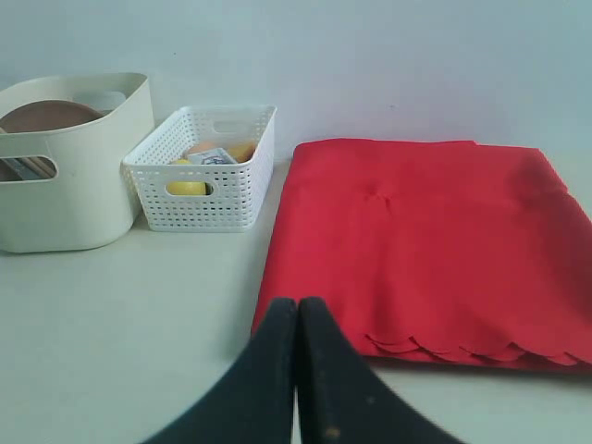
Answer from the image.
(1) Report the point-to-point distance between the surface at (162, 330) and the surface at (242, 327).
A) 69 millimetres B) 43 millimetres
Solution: A
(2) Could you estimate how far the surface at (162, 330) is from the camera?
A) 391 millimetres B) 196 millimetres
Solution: A
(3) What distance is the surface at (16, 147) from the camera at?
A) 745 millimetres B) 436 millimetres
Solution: B
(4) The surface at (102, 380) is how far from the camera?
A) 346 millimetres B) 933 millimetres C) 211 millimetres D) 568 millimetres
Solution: A
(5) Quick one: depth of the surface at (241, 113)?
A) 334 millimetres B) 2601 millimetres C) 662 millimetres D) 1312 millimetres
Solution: C
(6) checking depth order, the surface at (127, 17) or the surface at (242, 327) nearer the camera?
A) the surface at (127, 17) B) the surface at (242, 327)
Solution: B
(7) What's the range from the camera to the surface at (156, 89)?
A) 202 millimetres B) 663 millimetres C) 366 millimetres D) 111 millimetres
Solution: B
